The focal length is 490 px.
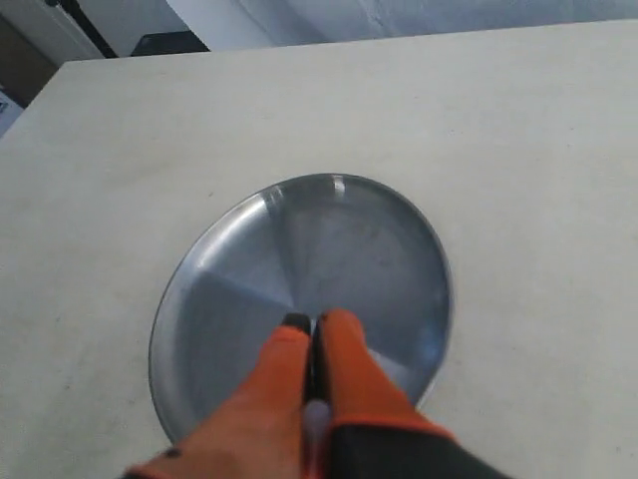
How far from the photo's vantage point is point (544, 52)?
1.538 feet

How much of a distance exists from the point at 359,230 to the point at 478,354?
147 millimetres

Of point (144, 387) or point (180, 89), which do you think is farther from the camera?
point (180, 89)

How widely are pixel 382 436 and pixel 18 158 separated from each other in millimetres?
876

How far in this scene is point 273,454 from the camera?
0.206 feet

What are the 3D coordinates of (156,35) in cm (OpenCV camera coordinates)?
(-46.1, -52.5, 141.7)

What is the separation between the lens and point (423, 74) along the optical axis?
0.520m

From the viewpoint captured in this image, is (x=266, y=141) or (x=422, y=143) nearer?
(x=422, y=143)

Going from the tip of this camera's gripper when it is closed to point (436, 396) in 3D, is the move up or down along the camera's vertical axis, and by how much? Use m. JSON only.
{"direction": "down", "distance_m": 0.088}

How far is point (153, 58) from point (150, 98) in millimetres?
109

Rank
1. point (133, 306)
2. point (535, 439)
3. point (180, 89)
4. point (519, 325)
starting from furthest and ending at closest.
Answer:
1. point (180, 89)
2. point (133, 306)
3. point (519, 325)
4. point (535, 439)

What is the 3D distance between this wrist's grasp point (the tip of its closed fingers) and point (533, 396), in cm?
24.7

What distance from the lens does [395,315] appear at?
0.376 m

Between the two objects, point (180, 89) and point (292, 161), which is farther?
point (180, 89)

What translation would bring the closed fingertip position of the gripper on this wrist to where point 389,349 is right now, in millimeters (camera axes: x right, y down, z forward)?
(54, 64, 242)

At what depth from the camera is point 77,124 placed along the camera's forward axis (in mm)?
774

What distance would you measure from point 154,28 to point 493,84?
119.3 cm

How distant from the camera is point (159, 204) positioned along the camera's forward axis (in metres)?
0.574

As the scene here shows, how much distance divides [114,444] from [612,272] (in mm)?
405

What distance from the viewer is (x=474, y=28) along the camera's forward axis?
67.4cm

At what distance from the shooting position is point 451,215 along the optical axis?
1.341ft

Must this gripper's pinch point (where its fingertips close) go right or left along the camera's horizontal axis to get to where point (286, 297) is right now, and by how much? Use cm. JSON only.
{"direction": "left", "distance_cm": 2.6}

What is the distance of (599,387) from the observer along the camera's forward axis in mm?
299

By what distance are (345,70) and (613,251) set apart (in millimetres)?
353

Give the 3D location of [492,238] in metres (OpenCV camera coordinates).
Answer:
(0.136, 0.015, 0.382)

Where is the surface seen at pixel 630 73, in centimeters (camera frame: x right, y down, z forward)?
(26.4, -12.3, 41.7)

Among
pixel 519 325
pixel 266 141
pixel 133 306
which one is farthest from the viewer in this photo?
pixel 266 141
